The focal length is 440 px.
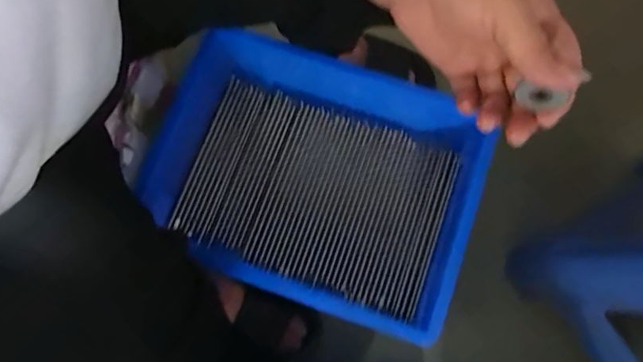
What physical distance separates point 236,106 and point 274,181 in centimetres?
13.0

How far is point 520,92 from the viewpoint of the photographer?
0.274m

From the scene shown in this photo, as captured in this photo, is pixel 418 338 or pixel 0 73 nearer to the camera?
pixel 0 73

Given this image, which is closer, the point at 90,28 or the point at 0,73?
the point at 0,73

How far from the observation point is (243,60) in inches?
26.06

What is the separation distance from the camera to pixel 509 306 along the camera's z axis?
27.42 inches

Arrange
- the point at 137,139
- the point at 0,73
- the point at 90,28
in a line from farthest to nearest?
the point at 137,139
the point at 90,28
the point at 0,73

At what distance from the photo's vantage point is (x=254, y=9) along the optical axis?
624mm

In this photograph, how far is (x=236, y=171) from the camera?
65.8cm

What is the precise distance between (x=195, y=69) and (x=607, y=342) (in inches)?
26.68

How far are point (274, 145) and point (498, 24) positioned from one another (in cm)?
45.2

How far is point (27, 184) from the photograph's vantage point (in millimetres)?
300

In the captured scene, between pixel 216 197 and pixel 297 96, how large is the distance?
0.198 meters

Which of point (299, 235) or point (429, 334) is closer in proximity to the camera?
point (429, 334)

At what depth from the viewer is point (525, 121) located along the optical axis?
28.5 cm

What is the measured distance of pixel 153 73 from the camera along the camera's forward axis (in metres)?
0.604

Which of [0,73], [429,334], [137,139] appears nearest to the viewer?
[0,73]

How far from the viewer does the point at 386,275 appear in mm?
606

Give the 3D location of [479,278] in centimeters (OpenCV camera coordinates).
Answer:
(25.4, 15.7, 71.1)

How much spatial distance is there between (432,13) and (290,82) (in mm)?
421

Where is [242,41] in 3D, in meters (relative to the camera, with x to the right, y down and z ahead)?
(-0.111, -0.195, 0.619)

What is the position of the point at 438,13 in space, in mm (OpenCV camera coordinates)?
(70, -100, 264)
